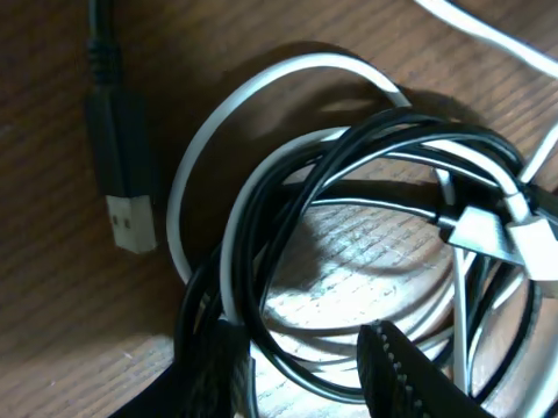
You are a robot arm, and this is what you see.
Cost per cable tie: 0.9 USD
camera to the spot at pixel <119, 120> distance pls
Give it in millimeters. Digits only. 75
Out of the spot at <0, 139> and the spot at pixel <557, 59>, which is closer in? spot at <0, 139>
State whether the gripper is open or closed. The gripper is open, with a gap between its two black fingers.
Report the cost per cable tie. The cost per cable tie is 0.9 USD.
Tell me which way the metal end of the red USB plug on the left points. The plug is black, and its metal end points down.
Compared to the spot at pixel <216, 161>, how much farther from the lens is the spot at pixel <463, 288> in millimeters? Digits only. 24
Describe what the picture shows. Two black gripper fingers reach toward a coiled bundle of black and white cables on a brown wood-grain surface, with a black USB plug lying to the left.
